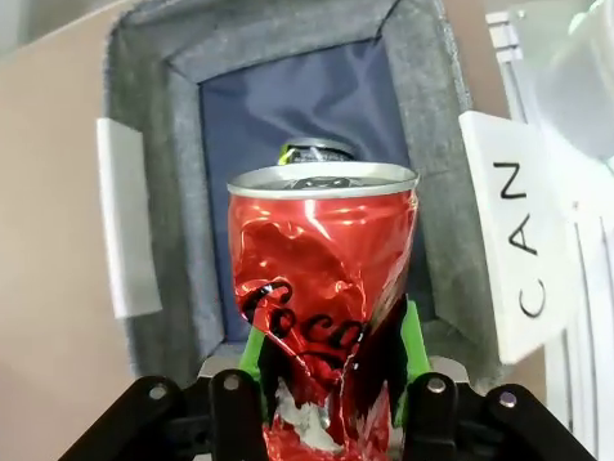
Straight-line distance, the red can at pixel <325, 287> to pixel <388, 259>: 1.9 cm.
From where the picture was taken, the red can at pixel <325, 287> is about 11.5 cm away.
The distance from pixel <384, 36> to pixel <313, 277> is 29.2 cm.
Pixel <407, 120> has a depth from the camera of 33.2 cm.
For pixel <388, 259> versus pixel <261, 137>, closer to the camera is pixel <388, 259>.
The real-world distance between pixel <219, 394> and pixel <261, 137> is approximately 28.8 cm.
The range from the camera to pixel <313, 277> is 11.5 cm.
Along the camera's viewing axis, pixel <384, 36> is 34.7 cm out.
